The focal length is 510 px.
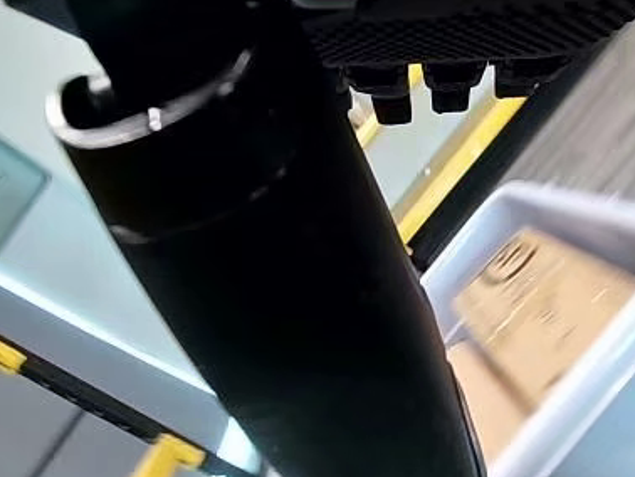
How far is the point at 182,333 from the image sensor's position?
5.7 cm

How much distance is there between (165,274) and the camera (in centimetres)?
5.3

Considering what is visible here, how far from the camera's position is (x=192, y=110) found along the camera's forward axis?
45 millimetres

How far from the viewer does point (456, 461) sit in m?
0.07

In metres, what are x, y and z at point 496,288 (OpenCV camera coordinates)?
(0.202, 0.056, 0.549)

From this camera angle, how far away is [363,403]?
0.06 meters

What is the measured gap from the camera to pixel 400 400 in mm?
61

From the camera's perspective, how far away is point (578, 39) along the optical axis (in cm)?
5.7

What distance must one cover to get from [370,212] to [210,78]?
21 mm

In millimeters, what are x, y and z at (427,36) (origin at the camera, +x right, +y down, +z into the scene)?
(13, -24, 59)

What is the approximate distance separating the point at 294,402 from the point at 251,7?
0.04 metres

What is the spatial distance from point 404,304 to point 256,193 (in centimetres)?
2.3

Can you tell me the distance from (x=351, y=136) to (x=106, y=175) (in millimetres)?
24

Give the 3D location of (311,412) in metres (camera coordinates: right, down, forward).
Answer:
(-0.001, 0.020, 0.060)

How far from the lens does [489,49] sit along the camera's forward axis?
6.2 cm

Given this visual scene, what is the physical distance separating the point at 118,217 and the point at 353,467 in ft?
0.14

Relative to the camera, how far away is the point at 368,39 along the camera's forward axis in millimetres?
61
